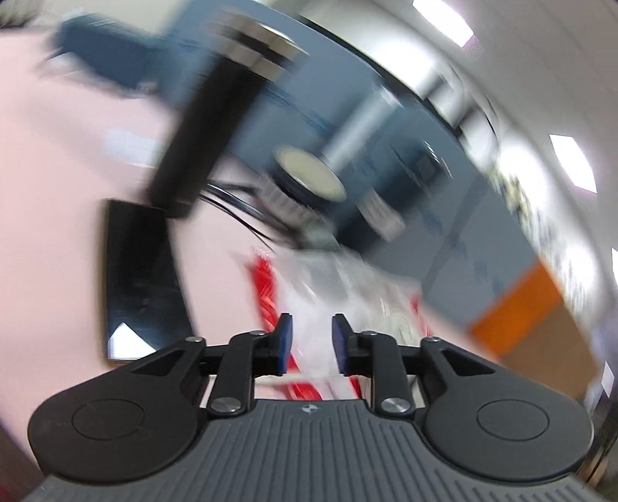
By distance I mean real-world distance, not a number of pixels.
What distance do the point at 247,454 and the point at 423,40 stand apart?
468.7 cm

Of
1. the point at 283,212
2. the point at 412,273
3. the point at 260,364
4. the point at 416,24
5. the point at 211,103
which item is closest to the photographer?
the point at 260,364

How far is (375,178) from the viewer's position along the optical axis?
47.2 centimetres

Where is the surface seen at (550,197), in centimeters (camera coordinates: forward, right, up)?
(332.3, 379.8, 85.6)

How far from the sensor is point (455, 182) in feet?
1.539

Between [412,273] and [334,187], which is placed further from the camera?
[412,273]

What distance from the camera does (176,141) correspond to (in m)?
0.235

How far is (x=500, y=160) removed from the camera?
135.10 inches

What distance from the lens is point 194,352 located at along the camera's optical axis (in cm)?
8.5

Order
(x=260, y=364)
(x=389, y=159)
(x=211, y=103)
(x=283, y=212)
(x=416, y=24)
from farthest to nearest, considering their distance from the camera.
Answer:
(x=416, y=24) → (x=389, y=159) → (x=283, y=212) → (x=211, y=103) → (x=260, y=364)

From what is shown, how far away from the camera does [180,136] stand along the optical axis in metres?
0.233

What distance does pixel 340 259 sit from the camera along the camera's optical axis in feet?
1.119

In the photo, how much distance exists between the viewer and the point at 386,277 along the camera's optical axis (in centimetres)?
41.0

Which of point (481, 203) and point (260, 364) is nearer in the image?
point (260, 364)

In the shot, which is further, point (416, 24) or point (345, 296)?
point (416, 24)

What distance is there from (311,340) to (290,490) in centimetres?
24.9

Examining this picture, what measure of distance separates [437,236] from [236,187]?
0.378 m

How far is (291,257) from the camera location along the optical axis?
0.319m

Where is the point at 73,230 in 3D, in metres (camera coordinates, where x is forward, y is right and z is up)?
(0.182, -0.197, 0.018)

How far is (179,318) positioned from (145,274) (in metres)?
0.046

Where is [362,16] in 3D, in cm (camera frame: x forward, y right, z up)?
(317.5, 78.2, 346.9)

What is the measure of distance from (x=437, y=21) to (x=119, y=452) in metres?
4.063

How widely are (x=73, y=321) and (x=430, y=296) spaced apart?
62.4 cm
